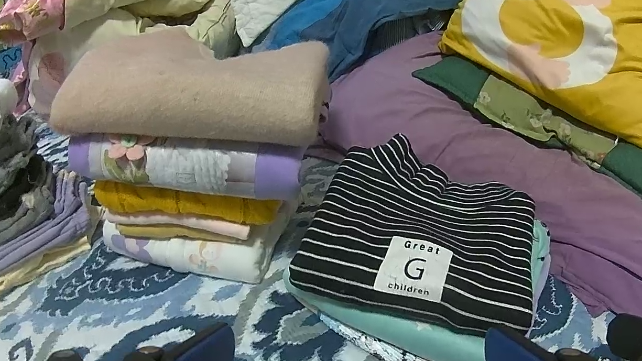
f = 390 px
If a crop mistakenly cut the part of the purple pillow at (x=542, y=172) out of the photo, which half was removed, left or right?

right

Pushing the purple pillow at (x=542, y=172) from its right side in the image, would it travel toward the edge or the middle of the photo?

the middle

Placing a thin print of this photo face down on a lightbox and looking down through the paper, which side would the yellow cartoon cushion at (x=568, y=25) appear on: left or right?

left

